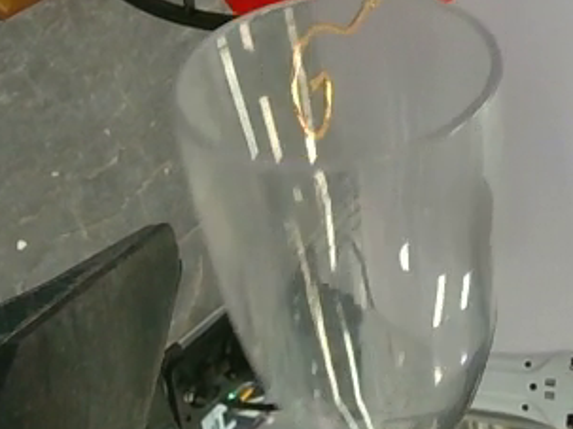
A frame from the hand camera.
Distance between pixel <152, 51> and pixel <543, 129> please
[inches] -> 18.4in or so.
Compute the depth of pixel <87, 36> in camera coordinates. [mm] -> Its depth is about 572mm.
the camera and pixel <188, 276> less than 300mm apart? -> yes
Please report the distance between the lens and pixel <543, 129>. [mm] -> Close to 841mm.
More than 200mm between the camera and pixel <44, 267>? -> yes
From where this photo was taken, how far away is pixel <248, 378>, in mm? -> Somewhere near 773mm.
